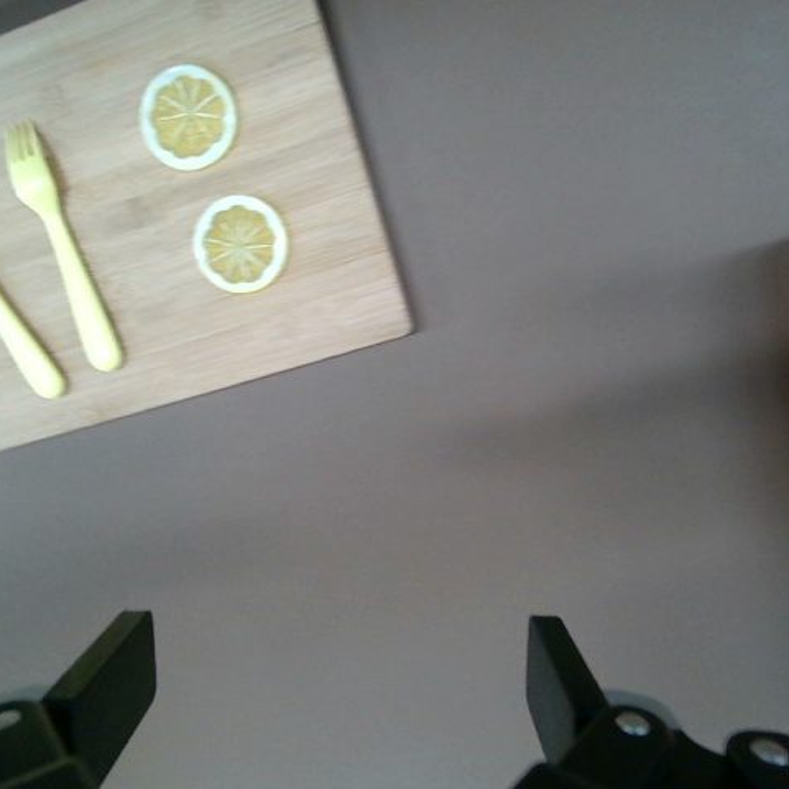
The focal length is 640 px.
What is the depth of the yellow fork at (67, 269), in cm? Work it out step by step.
Real size ≈ 15.9 cm
Edges: (12, 127), (107, 370)
Apparent size = √((107 − 12)² + (370 − 127)²) = 261 px
Distance from the camera = focal length × real size / apparent size = 640 × 15.9 / 261 = 39.0 cm
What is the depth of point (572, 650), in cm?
13.0
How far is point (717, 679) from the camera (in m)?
0.441
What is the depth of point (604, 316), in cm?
39.2
